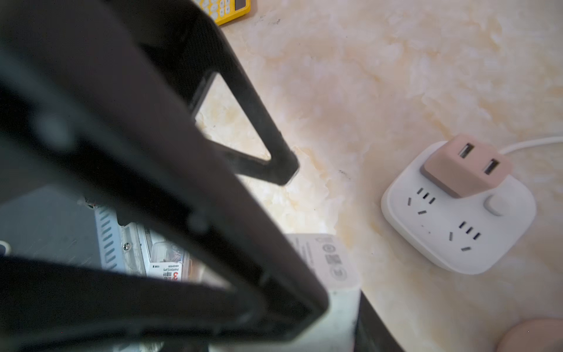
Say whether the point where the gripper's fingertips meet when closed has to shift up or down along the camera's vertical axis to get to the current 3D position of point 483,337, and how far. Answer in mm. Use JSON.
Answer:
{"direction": "down", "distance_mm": 85}

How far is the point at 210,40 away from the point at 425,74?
27.6cm

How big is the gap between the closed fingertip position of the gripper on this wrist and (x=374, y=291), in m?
0.16

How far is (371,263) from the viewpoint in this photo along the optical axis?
0.696 feet

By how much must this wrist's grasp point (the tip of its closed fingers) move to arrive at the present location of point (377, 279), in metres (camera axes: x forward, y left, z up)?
(0.113, -0.104, -0.050)

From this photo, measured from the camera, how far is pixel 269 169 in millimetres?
108

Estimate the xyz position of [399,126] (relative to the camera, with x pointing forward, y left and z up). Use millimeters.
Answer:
(240, -146, 57)

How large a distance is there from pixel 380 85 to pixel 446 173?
0.14 meters

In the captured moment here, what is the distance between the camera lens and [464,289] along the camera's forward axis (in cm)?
18.8

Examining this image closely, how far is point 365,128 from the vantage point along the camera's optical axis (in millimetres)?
250

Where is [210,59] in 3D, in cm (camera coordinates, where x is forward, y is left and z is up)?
(9.0, 3.2, 5.0)

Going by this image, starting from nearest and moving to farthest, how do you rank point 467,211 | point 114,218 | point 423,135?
1. point 467,211
2. point 423,135
3. point 114,218

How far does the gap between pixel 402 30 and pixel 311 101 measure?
0.15 m

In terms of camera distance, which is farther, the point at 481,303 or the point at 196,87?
the point at 481,303

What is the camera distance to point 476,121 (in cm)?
22.1

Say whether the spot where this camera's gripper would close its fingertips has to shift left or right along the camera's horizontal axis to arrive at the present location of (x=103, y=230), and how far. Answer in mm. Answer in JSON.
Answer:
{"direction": "left", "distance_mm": 272}

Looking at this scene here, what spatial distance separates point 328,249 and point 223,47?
93mm

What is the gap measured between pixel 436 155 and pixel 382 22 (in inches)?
8.76

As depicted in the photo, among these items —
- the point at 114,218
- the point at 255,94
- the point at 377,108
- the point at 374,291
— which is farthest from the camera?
the point at 114,218

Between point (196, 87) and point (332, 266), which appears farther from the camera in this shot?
point (196, 87)

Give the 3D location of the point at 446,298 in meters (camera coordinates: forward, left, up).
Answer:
(0.190, -0.161, -0.110)

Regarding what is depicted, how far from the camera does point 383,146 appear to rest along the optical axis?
0.24 m

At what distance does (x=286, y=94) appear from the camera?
0.29 m

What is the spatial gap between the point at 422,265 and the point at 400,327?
61mm

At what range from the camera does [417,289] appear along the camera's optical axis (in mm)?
197

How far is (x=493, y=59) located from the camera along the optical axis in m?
0.23

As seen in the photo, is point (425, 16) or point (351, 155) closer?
point (351, 155)
